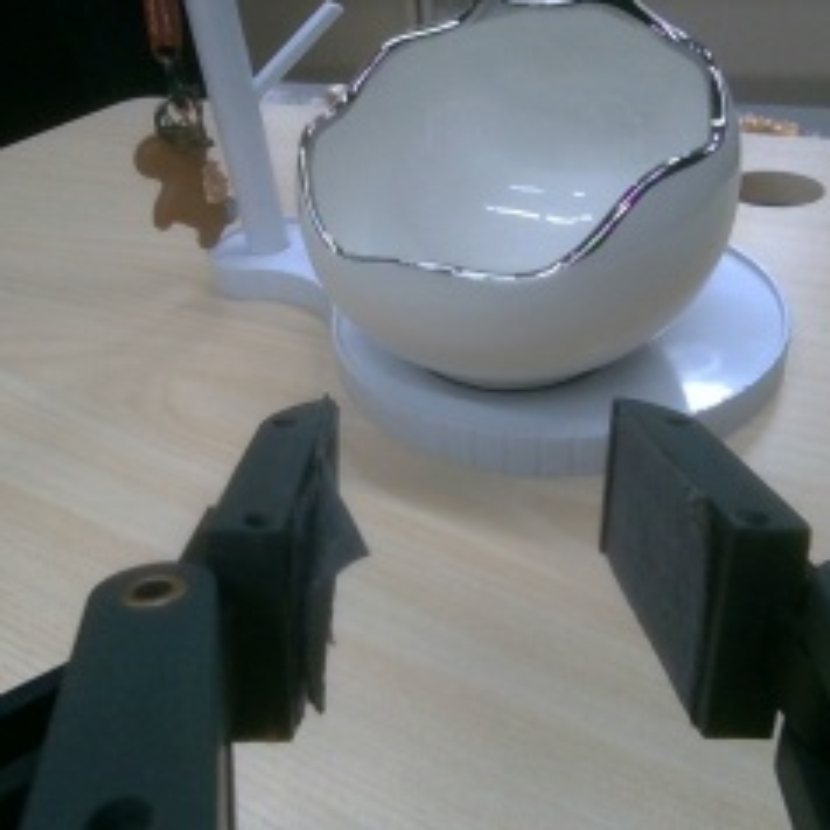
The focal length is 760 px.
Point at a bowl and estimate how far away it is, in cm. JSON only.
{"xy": [523, 215], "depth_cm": 27.4}
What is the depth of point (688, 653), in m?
0.08
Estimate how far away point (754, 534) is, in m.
0.07
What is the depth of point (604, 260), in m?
0.19
